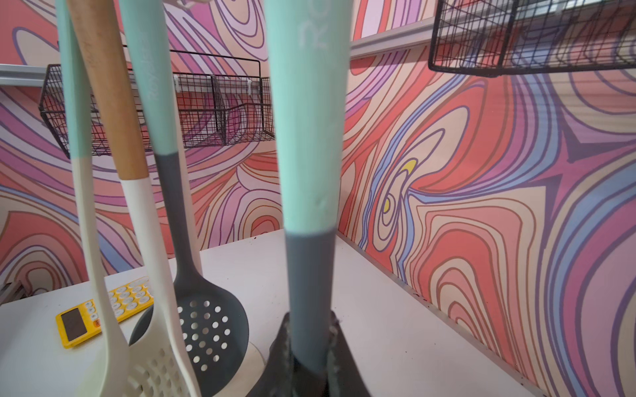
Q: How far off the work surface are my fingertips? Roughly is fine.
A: 10 inches
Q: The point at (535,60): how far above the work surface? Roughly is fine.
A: 16 inches
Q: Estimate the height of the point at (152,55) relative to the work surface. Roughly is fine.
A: 14 inches
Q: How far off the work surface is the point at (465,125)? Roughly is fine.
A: 12 inches
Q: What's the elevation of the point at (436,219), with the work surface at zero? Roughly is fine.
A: 6 inches
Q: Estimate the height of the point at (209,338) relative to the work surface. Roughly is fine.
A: 5 inches
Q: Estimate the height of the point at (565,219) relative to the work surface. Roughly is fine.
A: 9 inches
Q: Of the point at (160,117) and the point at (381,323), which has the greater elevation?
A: the point at (160,117)
